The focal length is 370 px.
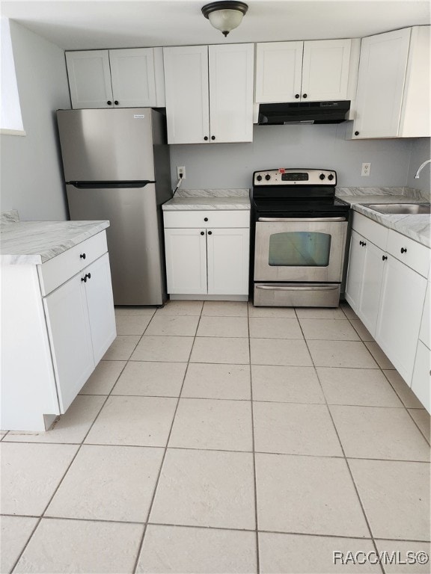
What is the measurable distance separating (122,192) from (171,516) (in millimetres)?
2245

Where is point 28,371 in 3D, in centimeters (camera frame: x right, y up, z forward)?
(-83, -38, 166)

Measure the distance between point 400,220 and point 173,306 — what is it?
73.7 inches

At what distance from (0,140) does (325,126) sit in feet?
8.19

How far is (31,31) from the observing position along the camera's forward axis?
2494 mm

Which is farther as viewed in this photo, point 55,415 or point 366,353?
point 366,353

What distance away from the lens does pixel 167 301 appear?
3.30m

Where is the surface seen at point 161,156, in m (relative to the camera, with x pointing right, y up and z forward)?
(-0.43, 1.05, 3.02)

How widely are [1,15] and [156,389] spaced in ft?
7.85

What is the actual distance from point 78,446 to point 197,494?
1.99 feet

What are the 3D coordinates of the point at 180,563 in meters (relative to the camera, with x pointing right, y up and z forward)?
(-0.11, -0.87, 1.18)

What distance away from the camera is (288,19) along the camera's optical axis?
2369mm

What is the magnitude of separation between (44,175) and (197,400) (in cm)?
191

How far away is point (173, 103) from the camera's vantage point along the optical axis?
9.71 ft

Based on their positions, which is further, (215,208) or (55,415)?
(215,208)

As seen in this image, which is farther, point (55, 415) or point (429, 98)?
point (429, 98)

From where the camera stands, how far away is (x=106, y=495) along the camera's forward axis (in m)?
1.42

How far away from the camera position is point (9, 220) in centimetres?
222

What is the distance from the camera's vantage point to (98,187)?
2.90 m

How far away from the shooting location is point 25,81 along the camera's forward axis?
95.7 inches

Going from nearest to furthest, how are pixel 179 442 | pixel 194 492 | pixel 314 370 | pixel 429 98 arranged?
1. pixel 194 492
2. pixel 179 442
3. pixel 314 370
4. pixel 429 98

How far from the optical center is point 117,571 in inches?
45.9

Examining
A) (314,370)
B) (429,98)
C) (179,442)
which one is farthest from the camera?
(429,98)
